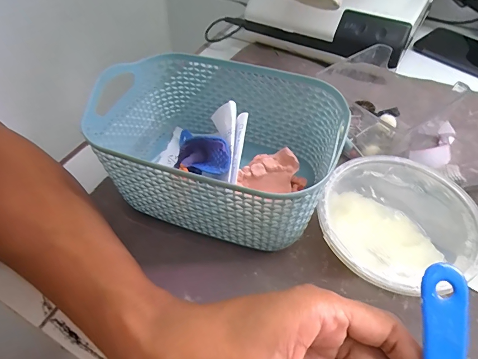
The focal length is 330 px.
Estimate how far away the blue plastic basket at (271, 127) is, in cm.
25.2
